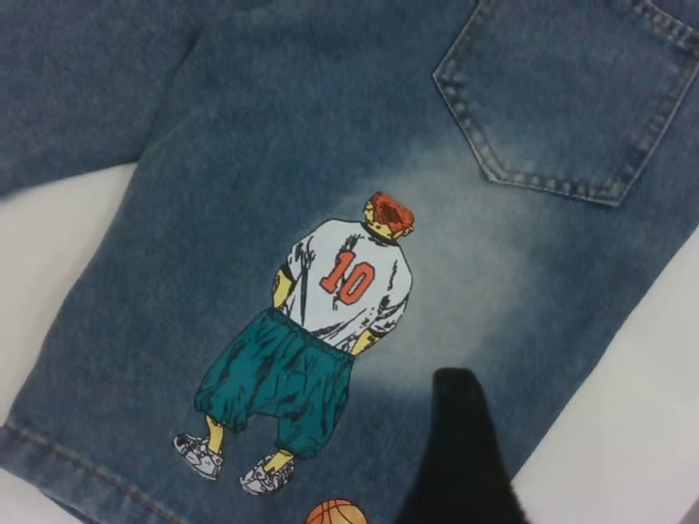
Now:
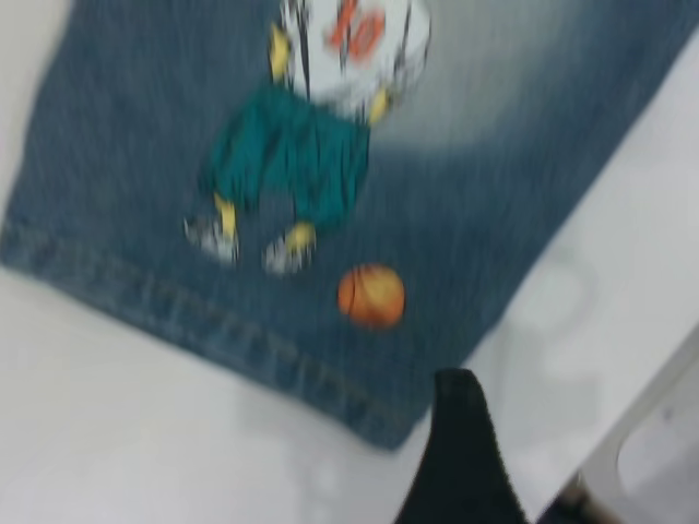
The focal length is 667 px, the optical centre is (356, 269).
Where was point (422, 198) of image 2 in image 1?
[393, 432]
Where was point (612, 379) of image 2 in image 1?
out of view
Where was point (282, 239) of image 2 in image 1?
[262, 463]
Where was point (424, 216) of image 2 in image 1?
[393, 450]
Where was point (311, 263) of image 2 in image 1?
[286, 488]
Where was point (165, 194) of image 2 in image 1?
[162, 409]
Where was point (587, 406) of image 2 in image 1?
out of view
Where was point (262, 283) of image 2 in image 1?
[237, 501]
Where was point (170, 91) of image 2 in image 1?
[183, 318]
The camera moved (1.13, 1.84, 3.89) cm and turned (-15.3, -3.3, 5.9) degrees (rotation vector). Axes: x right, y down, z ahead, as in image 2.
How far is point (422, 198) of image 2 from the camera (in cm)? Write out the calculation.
Same point in image 1: (393, 432)
Lens distortion: small
Without the rotation = (393, 432) rotated by (15.3, 3.3, -5.9) degrees = (437, 245)
Shift in y = 245 - 198 = 47 px
Pixels from centre = 245 - 269 = -24 px
Depth = (focal length * move down - pixels from centre * move ahead) / shift = (667 * 1.84 - (-24) * 3.89) / 47 = (1227.28 - (-93.36)) / 47 = 1320.64 / 47 = 28.1 cm
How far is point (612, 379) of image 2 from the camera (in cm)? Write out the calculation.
Same point in image 1: out of view, so can't triangulate
Depth ≈ 30.3 cm
